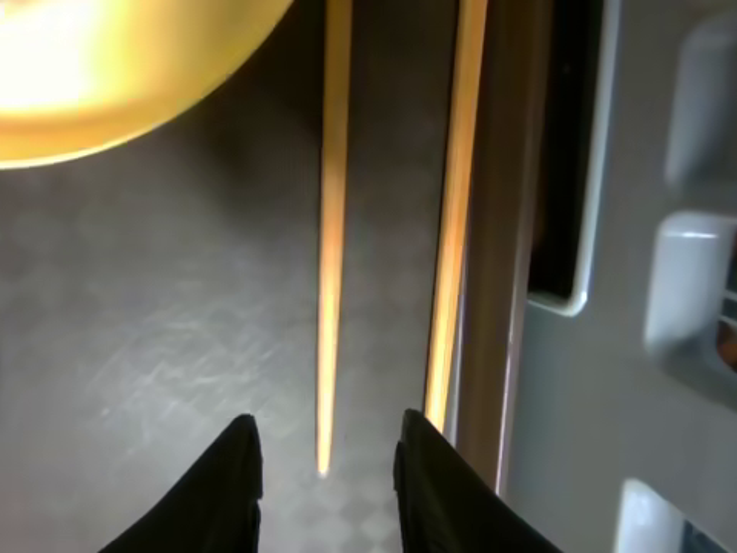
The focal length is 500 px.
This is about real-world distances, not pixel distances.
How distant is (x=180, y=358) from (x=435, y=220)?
0.312ft

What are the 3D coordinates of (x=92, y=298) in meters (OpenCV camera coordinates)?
(-0.087, 0.007, 0.149)

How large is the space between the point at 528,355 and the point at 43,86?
0.557ft

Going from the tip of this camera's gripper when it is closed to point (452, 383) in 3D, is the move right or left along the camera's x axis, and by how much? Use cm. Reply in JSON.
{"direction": "right", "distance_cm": 3.8}

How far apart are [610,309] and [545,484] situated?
70 millimetres

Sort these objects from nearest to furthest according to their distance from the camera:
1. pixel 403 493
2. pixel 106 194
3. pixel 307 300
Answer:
pixel 403 493
pixel 106 194
pixel 307 300

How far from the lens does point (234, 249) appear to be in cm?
15.4

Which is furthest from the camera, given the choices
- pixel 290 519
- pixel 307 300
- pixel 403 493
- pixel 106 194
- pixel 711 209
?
pixel 290 519

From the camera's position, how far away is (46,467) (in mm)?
160

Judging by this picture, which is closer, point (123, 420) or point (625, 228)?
point (625, 228)

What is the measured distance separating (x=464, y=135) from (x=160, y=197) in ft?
0.31

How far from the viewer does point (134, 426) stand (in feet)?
0.53

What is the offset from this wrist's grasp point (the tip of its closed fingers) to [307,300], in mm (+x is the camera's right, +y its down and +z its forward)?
(-11, -27, 69)

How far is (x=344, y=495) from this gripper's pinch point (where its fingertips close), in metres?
0.10

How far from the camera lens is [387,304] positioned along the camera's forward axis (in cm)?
16.9

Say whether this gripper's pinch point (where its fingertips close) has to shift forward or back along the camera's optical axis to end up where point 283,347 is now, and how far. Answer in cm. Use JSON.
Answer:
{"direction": "forward", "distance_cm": 7.1}

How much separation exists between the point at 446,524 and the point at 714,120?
0.368 feet

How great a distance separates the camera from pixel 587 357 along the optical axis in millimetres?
153

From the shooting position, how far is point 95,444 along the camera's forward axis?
16.1cm

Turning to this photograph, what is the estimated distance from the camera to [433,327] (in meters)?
0.17

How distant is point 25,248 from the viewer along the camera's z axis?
0.462 feet

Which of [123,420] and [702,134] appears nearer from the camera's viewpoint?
[702,134]

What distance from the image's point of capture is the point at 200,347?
16.0 cm

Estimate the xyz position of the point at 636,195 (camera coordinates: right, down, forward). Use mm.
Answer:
(68, -21, 134)

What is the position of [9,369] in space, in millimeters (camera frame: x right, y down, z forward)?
(-115, 30, 149)

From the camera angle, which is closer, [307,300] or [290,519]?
[307,300]

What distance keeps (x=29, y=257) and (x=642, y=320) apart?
0.17m
